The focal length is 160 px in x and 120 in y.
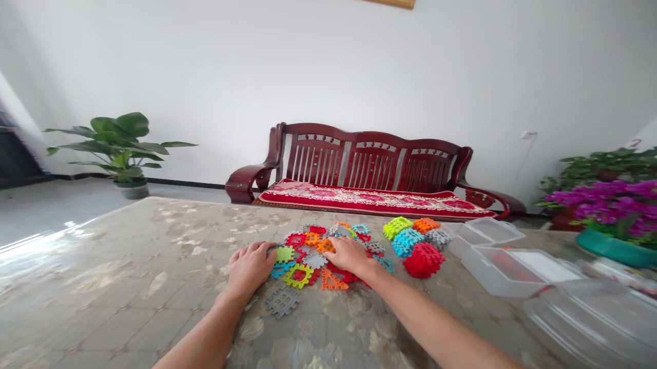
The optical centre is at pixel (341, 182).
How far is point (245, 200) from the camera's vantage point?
3.001 feet

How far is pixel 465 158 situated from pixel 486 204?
55.9 centimetres

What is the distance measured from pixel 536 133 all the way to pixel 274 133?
230.8 cm

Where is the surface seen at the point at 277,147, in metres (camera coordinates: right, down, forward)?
(-0.514, -0.374, 1.296)

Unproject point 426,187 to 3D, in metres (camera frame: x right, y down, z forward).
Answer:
(0.817, 0.072, 1.542)

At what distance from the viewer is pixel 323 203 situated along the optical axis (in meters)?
0.974

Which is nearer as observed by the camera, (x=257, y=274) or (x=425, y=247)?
(x=257, y=274)

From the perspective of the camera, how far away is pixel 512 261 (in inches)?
19.77

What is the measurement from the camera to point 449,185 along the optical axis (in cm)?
153.3

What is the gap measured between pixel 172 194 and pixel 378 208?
6.201 ft

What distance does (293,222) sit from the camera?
0.570 metres

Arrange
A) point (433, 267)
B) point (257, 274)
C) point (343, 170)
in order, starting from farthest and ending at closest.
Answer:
point (343, 170) > point (433, 267) > point (257, 274)

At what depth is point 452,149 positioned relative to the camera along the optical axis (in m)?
1.480

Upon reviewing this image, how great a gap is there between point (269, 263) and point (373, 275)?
22.4cm

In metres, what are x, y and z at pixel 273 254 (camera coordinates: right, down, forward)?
(-0.165, 0.233, 0.394)

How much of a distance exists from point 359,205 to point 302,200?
35.0 centimetres

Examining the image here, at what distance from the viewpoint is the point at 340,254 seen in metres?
0.382

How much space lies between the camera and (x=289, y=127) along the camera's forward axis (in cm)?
125.3

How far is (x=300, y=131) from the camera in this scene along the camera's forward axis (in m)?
1.275

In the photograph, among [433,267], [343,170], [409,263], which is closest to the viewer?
[433,267]

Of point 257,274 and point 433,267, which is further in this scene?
point 433,267

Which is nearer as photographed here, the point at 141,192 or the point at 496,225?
the point at 496,225

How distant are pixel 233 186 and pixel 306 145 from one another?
719 millimetres
